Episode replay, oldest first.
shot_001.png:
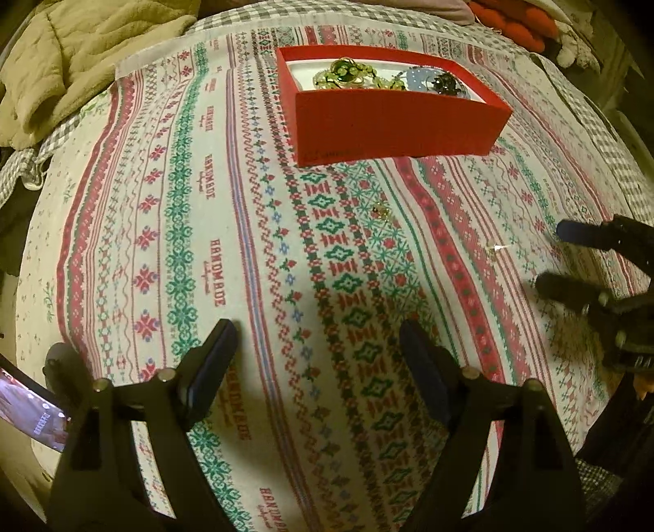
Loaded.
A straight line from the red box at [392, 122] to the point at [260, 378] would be 165 mm long.
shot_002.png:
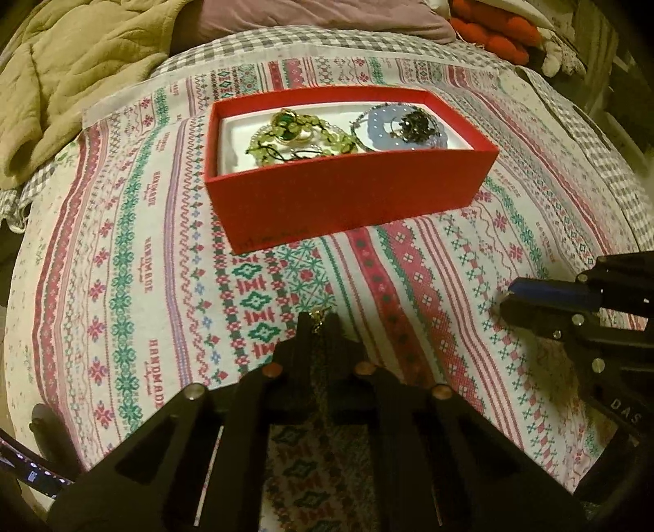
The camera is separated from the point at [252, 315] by 126 mm.
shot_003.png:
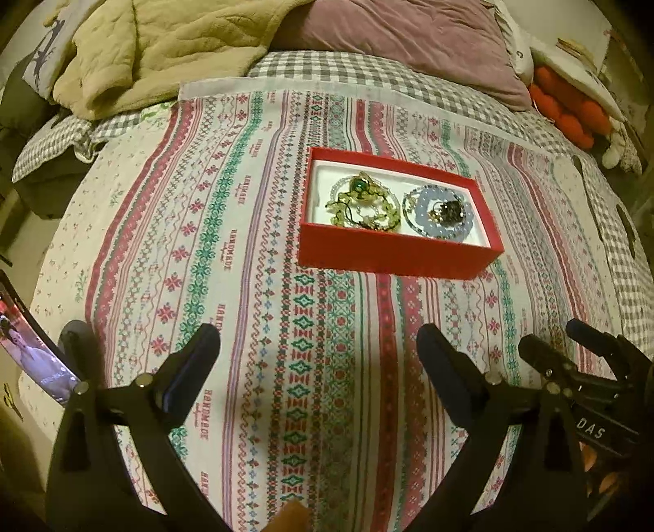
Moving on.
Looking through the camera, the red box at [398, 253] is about 190 mm away.
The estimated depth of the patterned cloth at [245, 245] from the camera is 218 mm.
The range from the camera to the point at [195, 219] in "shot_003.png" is 229 mm.
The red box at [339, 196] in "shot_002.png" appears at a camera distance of 127 mm.
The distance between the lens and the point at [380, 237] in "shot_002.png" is 151 mm.
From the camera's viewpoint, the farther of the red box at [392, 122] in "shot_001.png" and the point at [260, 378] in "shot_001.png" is the red box at [392, 122] in "shot_001.png".
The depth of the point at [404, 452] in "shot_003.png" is 142 mm.
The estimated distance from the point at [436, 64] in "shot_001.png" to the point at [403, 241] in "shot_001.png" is 197 mm.
